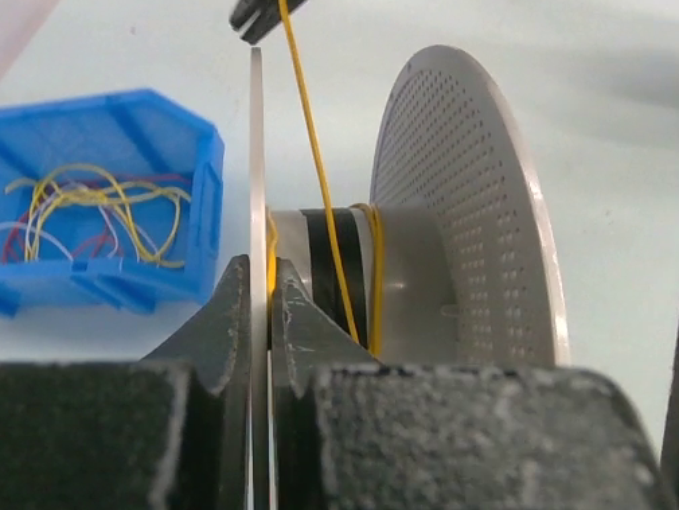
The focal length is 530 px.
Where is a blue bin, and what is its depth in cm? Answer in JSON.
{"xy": [139, 135], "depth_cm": 45.3}
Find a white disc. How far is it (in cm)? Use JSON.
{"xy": [456, 179], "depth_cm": 16.6}
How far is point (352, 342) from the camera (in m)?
0.09
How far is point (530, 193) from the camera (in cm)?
12.4
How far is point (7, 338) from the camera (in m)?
0.47
